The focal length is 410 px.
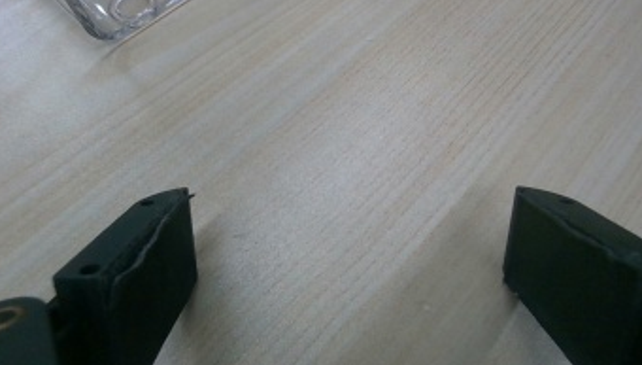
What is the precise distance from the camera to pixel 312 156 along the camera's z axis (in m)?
0.12

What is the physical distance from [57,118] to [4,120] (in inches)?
0.63

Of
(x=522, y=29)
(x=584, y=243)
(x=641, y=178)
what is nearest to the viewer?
(x=584, y=243)

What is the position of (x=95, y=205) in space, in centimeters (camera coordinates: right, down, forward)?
(-6.2, 0.6, 11.3)

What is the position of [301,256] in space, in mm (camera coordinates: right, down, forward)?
(-5, 19, 108)

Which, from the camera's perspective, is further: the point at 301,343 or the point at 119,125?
the point at 119,125

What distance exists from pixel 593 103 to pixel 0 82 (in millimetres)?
190

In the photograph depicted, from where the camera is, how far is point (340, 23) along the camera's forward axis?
0.14 metres

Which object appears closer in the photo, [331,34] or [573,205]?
[573,205]

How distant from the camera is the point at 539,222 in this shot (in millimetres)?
76

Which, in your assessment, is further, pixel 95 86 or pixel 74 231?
pixel 95 86

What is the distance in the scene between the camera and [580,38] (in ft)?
0.47

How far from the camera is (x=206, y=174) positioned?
0.385 ft

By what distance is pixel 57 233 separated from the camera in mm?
109

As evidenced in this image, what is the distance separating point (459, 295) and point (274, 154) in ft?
0.21

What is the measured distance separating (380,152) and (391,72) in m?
0.03

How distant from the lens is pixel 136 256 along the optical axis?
69 mm

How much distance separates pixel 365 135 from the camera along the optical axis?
0.12 meters

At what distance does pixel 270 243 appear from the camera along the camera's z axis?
0.11 metres

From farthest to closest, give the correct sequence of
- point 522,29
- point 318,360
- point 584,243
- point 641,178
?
point 522,29
point 641,178
point 318,360
point 584,243

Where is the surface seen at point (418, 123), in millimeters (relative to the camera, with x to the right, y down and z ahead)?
(30, -18, 126)

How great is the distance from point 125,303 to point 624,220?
0.12 metres

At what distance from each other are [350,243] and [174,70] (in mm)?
80
